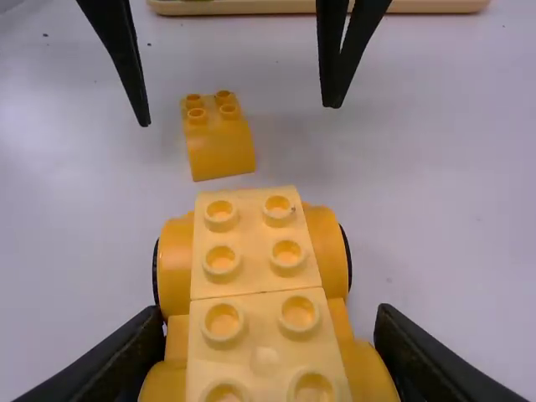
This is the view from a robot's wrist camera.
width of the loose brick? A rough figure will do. 3 centimeters.
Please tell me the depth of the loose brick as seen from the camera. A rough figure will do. 16 centimeters.
